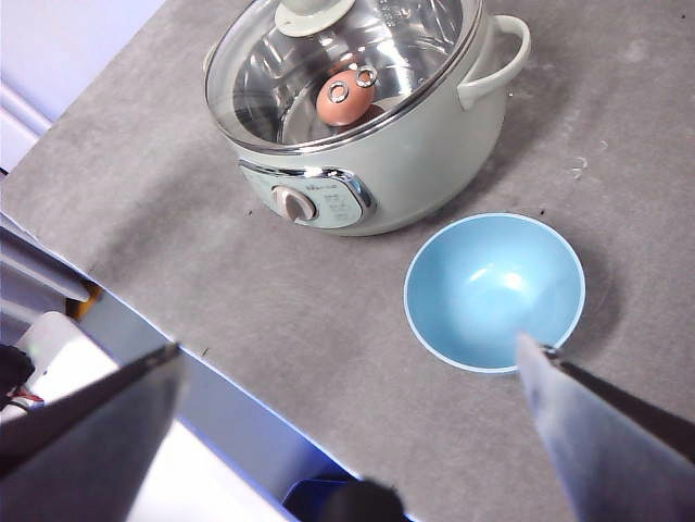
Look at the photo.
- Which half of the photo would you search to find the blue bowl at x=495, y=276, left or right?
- right
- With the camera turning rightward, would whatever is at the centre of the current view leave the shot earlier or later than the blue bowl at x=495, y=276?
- earlier
